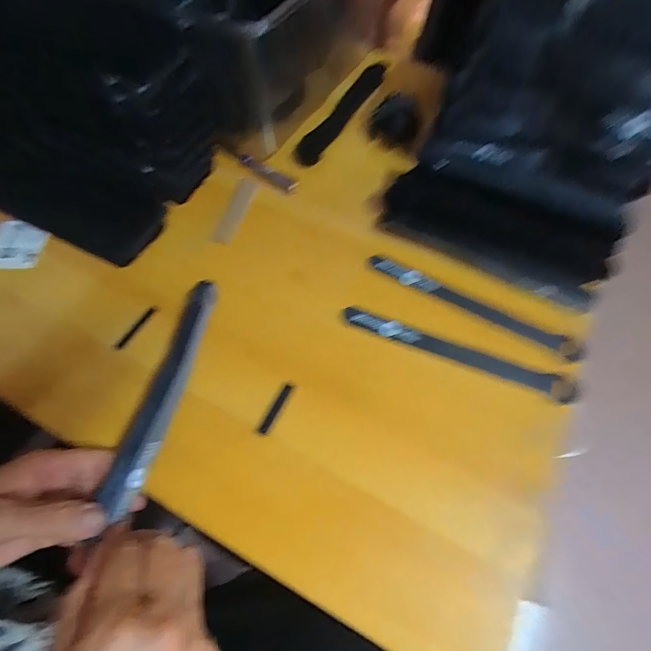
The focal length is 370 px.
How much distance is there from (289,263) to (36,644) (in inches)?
13.06

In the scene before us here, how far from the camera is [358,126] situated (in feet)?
1.498

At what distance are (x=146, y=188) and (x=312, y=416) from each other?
317mm

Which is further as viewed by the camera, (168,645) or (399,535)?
(399,535)

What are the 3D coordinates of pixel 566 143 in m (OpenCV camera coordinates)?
(0.224, -0.169, 0.346)

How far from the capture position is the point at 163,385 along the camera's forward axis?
0.905 feet

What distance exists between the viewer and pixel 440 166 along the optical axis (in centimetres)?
35.4

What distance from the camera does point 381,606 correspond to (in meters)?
0.242

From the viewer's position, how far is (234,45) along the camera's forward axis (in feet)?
1.110

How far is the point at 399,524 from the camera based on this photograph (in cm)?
26.4

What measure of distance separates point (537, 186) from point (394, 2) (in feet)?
7.142

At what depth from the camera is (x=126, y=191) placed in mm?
423

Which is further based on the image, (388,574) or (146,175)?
(146,175)

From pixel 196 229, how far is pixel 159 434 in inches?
8.57

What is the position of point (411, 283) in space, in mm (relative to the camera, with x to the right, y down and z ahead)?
(81, -40, 355)

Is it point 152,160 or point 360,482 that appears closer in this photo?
point 360,482

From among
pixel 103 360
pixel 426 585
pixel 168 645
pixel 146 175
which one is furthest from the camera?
pixel 146 175

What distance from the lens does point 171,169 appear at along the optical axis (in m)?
0.388

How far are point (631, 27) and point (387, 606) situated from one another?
459 mm

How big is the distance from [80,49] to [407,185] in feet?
0.966

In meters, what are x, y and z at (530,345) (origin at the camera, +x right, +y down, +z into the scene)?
(0.183, 0.018, 0.332)

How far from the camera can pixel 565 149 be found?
35.0 centimetres

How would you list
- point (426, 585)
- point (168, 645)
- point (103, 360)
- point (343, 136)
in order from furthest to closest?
point (343, 136), point (103, 360), point (426, 585), point (168, 645)
